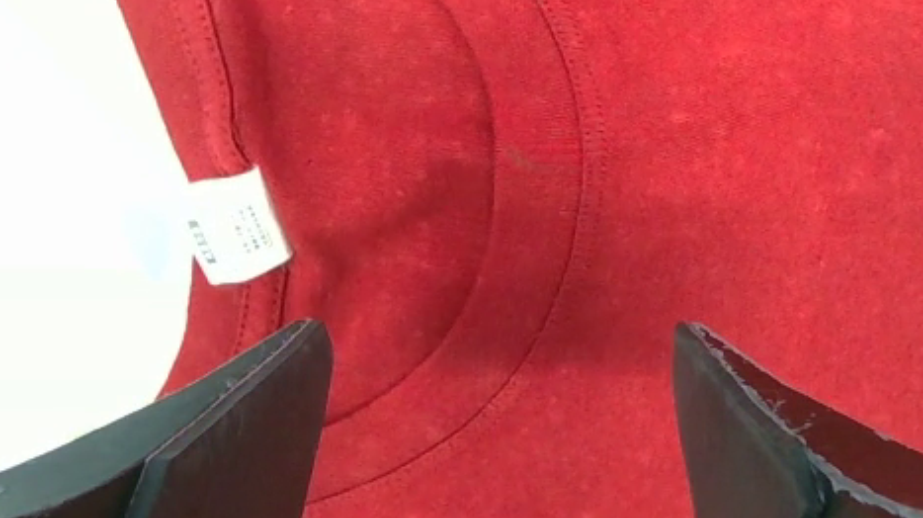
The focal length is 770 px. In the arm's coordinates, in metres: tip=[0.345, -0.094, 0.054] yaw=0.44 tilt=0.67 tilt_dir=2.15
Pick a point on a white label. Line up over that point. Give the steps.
White label: at (236, 234)
Spot straight below the gripper: (523, 282)
Gap right in the picture ~ -0.068 m
Gap up in the picture ~ 0.013 m
Picture right, in the arm's axes = (cos(yaw), sin(yaw)) = (cos(0.44), sin(0.44)) = (0.905, 0.426)
Picture up, in the arm's axes = (-sin(yaw), cos(yaw)) = (-0.426, 0.905)
Move = gap right * picture right + gap up * picture up = -0.068 * (0.905, 0.426) + 0.013 * (-0.426, 0.905) = (-0.067, -0.017) m
Goal = tip + move = (0.345, -0.094) + (-0.067, -0.017) = (0.278, -0.111) m
Length of the move = sqrt((-0.067)**2 + (-0.017)**2) = 0.069 m
Lined up already (within 0.02 m)? 0.069 >= 0.02, so no
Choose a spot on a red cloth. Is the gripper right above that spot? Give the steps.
Red cloth: at (595, 38)
Spot straight below the gripper: (523, 282)
Gap right in the picture ~ 0.017 m
Gap up in the picture ~ 0.059 m
Picture right, in the arm's axes = (cos(yaw), sin(yaw)) = (cos(0.44), sin(0.44)) = (0.905, 0.426)
Picture up, in the arm's axes = (-sin(yaw), cos(yaw)) = (-0.426, 0.905)
Move = gap right * picture right + gap up * picture up = 0.017 * (0.905, 0.426) + 0.059 * (-0.426, 0.905) = (-0.010, 0.061) m
Goal = tip + move = (0.345, -0.094) + (-0.010, 0.061) = (0.335, -0.033) m
Length of the move = sqrt((-0.010)**2 + 0.061**2) = 0.062 m
Lined up (within 0.02 m)? 0.062 >= 0.02, so no
